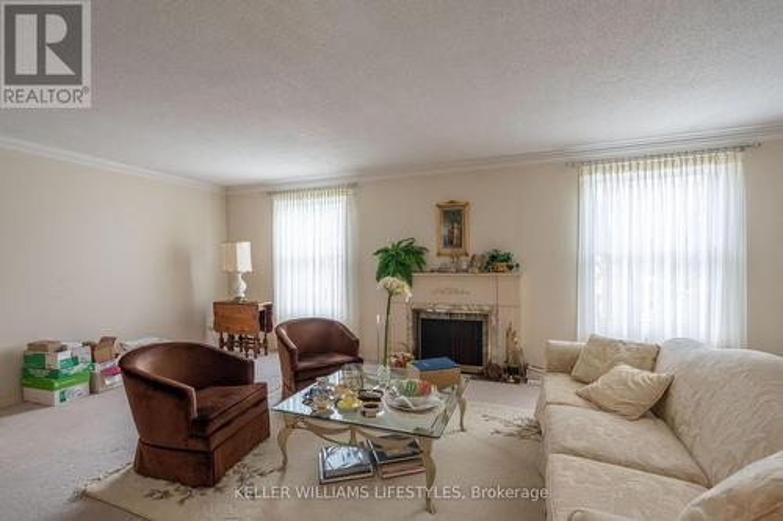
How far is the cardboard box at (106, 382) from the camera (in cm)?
396.7
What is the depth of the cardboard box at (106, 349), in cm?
405.9
